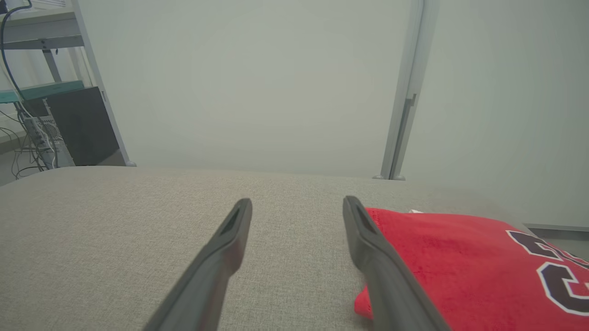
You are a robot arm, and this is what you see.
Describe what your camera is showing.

My open gripper is over a greyish surface with a piece of red fabric on the right, in front of pale panels and some equipment with cables.

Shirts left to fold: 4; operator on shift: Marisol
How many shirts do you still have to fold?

There are 4 shirts left to fold.

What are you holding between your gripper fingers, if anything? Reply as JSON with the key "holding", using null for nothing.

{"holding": null}

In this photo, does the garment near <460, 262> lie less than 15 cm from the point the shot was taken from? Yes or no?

No.

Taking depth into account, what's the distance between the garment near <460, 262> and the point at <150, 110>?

88.1 cm.

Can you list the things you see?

I see two dark gripper fingers, red fabric with white and black markings, a greyish surface, pale panels, a dark panel and some cables.

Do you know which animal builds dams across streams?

Beavers build dams across streams using branches and mud.

